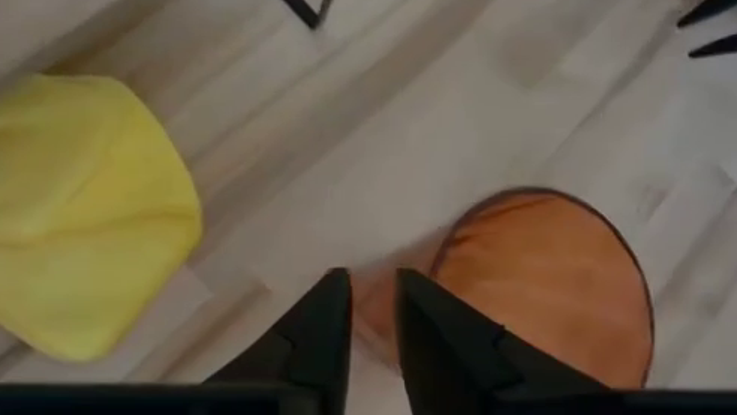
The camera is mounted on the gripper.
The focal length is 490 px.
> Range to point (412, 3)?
368 mm
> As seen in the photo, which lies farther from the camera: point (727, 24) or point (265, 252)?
point (727, 24)
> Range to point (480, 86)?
371 mm
